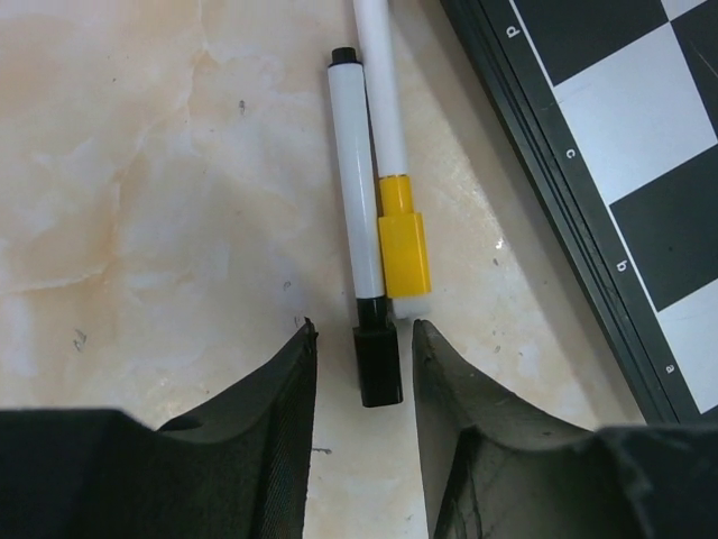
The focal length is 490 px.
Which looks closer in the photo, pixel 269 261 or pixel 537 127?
pixel 537 127

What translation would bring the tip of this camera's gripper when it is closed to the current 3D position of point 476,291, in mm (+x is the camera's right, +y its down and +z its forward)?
(35, -12, 6)

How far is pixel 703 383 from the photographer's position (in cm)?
14.2

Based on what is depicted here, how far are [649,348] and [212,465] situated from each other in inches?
5.38

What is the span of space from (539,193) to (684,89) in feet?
0.157

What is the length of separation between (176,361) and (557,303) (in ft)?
0.404

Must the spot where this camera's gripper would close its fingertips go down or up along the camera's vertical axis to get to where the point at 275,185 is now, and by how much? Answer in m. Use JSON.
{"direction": "up", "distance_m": 0.044}

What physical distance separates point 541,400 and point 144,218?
140 mm

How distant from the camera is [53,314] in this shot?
148 mm

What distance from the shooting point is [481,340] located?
15.8cm

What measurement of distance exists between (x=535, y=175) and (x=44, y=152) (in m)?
0.140

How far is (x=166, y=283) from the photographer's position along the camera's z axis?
149 millimetres

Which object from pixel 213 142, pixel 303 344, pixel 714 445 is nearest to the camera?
pixel 714 445

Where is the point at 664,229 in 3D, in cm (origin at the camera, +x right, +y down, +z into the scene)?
(8.6, -1.1, 13.4)

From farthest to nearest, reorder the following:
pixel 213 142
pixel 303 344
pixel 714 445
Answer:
pixel 213 142 > pixel 303 344 > pixel 714 445

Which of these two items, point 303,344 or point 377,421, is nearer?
point 303,344

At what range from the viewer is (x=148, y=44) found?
138 millimetres

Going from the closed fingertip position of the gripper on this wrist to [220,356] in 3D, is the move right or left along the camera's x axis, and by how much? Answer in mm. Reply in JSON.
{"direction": "left", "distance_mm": 46}

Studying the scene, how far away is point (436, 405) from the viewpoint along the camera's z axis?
9.1 centimetres

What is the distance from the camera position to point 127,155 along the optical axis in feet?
0.467

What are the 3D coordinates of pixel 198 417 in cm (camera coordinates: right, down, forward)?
(-2.7, 2.5, 8.1)

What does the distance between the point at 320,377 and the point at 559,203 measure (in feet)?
0.292

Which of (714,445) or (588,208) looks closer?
(714,445)

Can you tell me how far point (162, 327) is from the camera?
0.151 meters

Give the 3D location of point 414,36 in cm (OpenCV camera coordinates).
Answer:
(1.6, -6.8, 14.2)

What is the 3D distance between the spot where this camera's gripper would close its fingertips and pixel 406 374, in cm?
2.1

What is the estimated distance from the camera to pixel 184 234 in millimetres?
147
